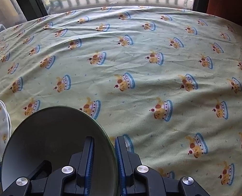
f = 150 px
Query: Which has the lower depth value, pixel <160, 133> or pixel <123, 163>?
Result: Pixel <123, 163>
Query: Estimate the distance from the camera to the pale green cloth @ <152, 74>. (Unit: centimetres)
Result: 26.2 cm
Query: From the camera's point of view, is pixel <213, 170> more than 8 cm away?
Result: Yes
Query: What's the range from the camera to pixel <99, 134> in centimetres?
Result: 10.4 cm
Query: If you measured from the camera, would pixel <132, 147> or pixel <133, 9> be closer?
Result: Pixel <132, 147>
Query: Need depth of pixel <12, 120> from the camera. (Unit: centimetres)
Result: 22.7 cm
